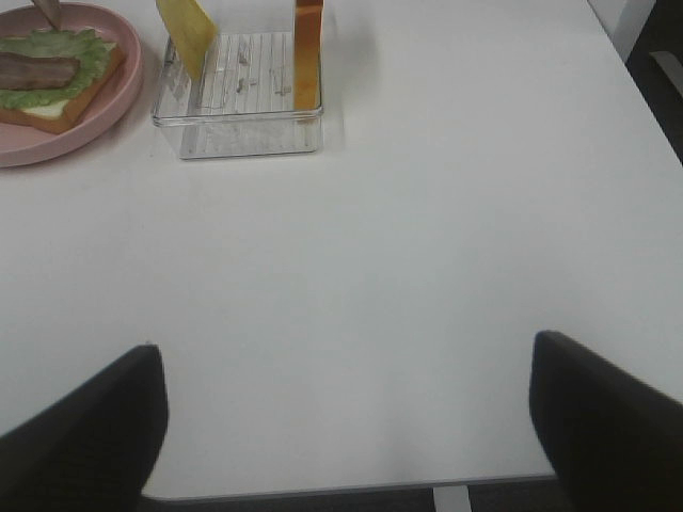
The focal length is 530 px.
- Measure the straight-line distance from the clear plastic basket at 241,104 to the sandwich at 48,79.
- roughly 16.2 centimetres
